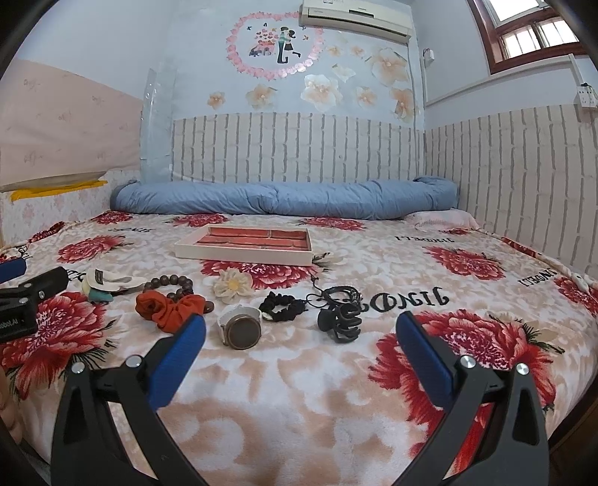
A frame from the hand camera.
Q1. Is the bed near 318,404 less than 0.3 m out from the lens? (yes/no)
A1. yes

Q2. Give me the depth of the point at 291,240. (in m) A rough figure will do.
A2. 0.69 m

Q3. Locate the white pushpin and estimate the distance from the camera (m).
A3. There isn't a white pushpin in this view.

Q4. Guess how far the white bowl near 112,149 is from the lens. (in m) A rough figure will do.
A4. The camera can't see the white bowl from here.

